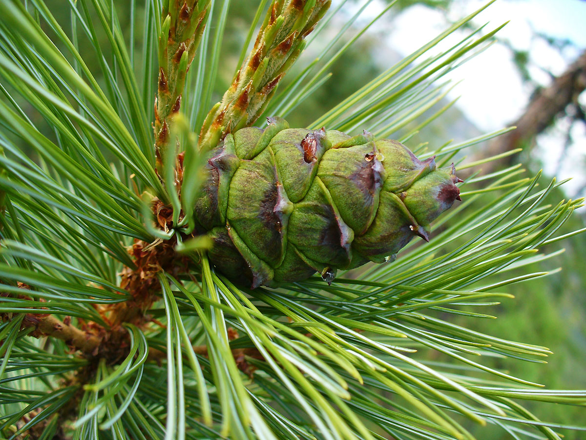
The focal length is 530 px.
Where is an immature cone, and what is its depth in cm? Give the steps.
Location: (314, 202)
Edge pixels: (194, 211), (457, 190)
Span in pixels = sqrt((457 - 194)^2 + (211 - 190)^2) = 264 px
Actual span ≈ 6.3 cm
Depth = focal length * actual span / span in pixels = 530 * 6.3 / 264 = 12.6 cm
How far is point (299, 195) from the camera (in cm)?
12.7
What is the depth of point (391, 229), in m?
0.13
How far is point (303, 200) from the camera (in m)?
0.13
